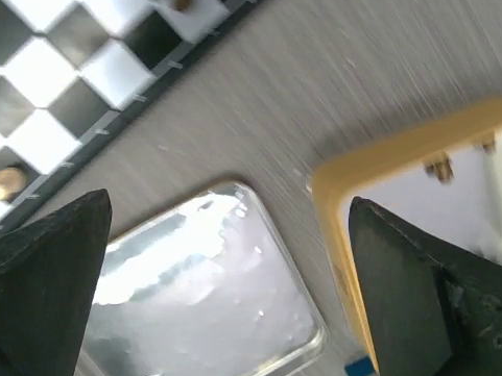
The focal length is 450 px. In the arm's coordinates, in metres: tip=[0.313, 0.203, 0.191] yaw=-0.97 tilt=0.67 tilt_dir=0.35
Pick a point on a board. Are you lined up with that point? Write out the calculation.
Board: at (28, 15)
Where the gripper would land, going straight down: (181, 119)
Error right in the image ≈ -0.091 m
Error up in the image ≈ 0.069 m
Image right, in the arm's axes = (cos(yaw), sin(yaw)) = (cos(-0.97), sin(-0.97)) = (0.565, -0.825)
Image up, in the arm's axes = (-sin(yaw), cos(yaw)) = (0.825, 0.565)
Move = error right × image right + error up × image up = -0.091 × (0.565, -0.825) + 0.069 × (0.825, 0.565) = (0.006, 0.114) m
Target = tip + move = (0.313, 0.203) + (0.006, 0.114) = (0.319, 0.317) m
Distance to move = √(0.006² + 0.114²) = 0.114 m
Lined up (within 0.02 m)? 0.114 ≥ 0.02, so no
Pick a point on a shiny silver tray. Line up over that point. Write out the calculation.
Shiny silver tray: at (206, 325)
Where the gripper would land, going straight down: (181, 119)
Error right in the image ≈ 0.017 m
Error up in the image ≈ -0.172 m
Image right, in the arm's axes = (cos(yaw), sin(yaw)) = (cos(-0.97), sin(-0.97)) = (0.565, -0.825)
Image up, in the arm's axes = (-sin(yaw), cos(yaw)) = (0.825, 0.565)
Move = error right × image right + error up × image up = 0.017 × (0.565, -0.825) + (-0.172) × (0.825, 0.565) = (-0.132, -0.111) m
Target = tip + move = (0.313, 0.203) + (-0.132, -0.111) = (0.181, 0.092) m
Distance to move = √((-0.132)² + (-0.111)²) = 0.172 m
Lined up to begin with (within 0.02 m)? 0.172 ≥ 0.02, so no
